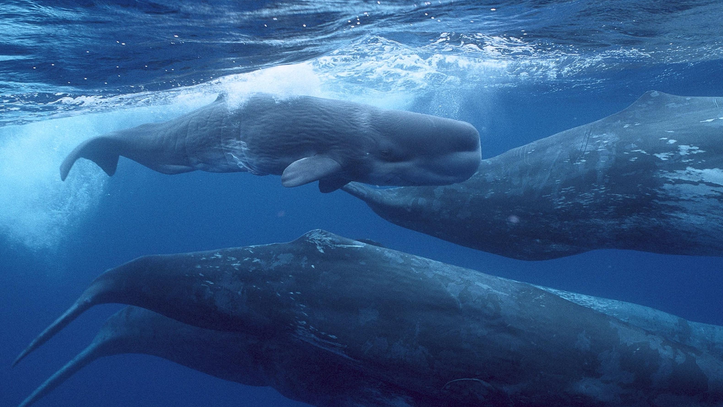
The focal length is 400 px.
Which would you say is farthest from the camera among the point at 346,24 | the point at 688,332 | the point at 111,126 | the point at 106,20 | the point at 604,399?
the point at 111,126

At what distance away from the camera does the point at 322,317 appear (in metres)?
4.75

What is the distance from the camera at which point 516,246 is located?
6149 millimetres

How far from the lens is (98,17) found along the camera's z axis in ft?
22.2

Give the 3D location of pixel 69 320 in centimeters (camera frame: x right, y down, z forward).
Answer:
(-465, 188, 678)

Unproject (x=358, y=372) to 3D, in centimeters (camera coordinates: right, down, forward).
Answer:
(-3, 218, 516)

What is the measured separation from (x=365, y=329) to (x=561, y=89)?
23847 millimetres

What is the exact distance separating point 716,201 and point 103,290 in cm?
838

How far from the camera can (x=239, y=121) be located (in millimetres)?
5543

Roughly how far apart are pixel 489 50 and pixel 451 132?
10078 mm

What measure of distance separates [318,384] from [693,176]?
18.2ft

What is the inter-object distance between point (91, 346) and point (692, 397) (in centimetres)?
1029

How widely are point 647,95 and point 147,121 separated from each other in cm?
3177

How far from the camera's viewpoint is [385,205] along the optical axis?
264 inches

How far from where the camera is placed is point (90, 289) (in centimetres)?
660

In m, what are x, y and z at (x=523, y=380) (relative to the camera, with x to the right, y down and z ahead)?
(1.73, 1.89, 4.11)

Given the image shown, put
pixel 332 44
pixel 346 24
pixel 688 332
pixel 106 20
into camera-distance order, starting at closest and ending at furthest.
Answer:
pixel 688 332 → pixel 106 20 → pixel 346 24 → pixel 332 44

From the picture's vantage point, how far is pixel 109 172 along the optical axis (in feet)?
27.7

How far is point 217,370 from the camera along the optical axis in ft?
23.1

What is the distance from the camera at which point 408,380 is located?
454 centimetres

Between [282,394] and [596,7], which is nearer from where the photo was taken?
[282,394]

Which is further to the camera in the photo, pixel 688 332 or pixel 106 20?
pixel 106 20

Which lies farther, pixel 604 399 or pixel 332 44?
pixel 332 44
